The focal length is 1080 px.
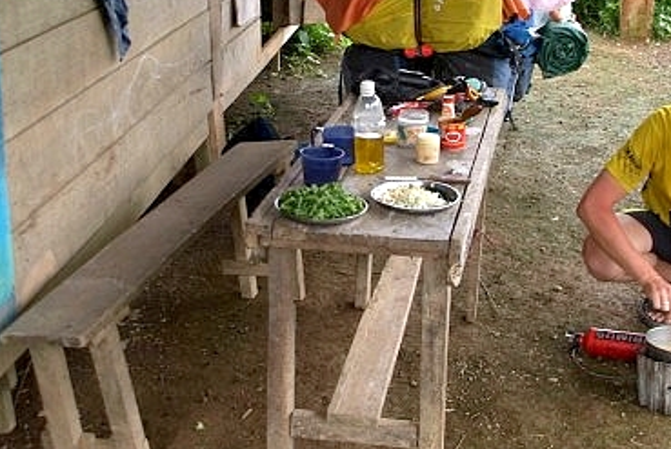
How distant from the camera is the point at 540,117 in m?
7.49

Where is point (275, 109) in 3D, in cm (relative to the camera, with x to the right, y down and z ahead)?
(-42, -81, 758)

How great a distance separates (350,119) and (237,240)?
2.93 feet

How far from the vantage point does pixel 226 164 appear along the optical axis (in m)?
4.72

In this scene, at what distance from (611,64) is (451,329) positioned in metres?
4.98

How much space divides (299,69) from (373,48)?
3186 millimetres

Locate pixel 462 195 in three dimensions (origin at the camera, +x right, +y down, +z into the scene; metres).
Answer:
(0.39, -0.09, 3.33)

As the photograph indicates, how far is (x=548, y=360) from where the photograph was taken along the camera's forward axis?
429 cm

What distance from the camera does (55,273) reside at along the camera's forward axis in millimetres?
3709

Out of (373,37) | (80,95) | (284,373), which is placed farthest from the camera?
(373,37)

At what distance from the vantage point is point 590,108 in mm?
7694

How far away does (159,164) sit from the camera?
486 centimetres

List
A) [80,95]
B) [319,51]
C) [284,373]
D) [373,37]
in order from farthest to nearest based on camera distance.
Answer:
[319,51] > [373,37] > [80,95] > [284,373]

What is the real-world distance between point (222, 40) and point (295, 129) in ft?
4.53

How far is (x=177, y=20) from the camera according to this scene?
16.5 feet

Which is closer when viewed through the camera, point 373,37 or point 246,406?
point 246,406

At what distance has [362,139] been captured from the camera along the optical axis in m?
3.50

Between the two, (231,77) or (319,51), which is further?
(319,51)

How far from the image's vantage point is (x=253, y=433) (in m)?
3.80

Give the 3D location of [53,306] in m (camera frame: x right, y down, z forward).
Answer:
(-0.85, 0.25, 3.28)

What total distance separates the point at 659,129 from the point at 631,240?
0.47 m

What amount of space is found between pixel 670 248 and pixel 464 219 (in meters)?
1.31

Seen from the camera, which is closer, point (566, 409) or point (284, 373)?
point (284, 373)
